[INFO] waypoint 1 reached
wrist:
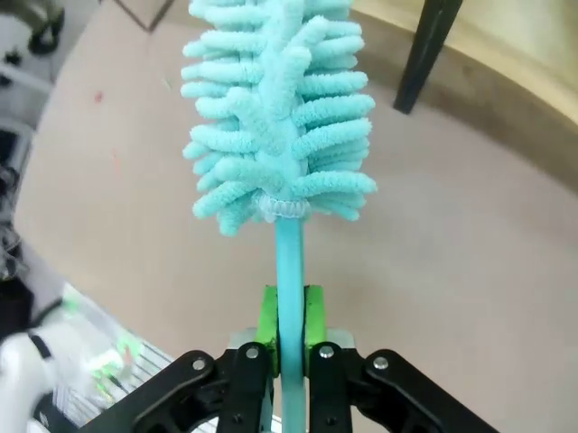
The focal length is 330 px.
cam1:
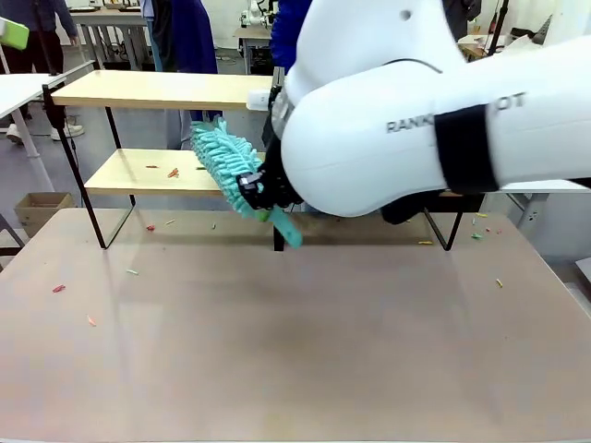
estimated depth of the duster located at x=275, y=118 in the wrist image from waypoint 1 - 9.5 cm
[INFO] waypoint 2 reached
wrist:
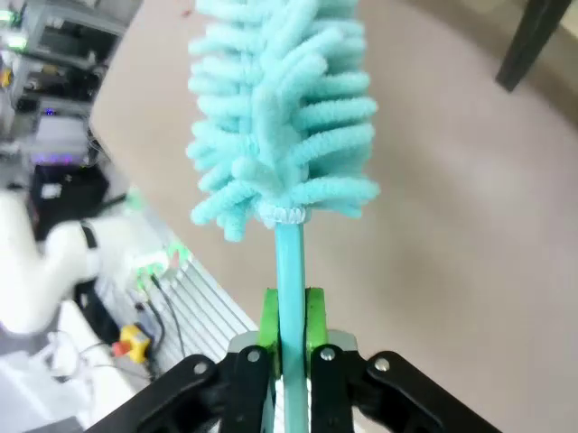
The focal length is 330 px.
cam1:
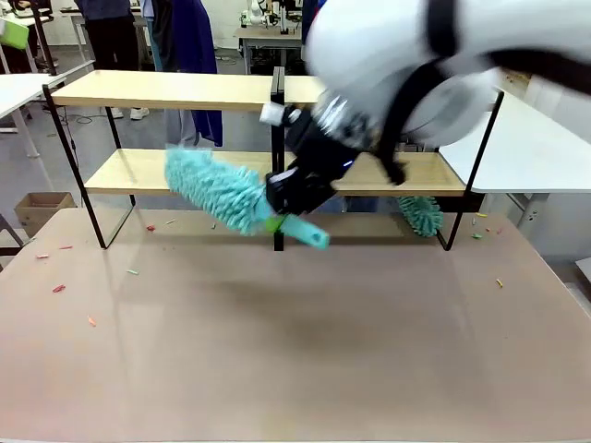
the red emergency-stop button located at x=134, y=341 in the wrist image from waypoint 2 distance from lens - 72.5 cm
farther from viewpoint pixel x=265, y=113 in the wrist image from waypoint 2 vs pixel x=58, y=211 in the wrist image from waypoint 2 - pixel x=58, y=211 in the wrist image from waypoint 2
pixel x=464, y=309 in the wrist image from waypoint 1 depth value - 35.1 cm
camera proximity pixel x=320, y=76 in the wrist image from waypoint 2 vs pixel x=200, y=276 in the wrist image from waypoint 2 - pixel x=320, y=76 in the wrist image from waypoint 2
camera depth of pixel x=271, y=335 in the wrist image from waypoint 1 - 11.3 cm
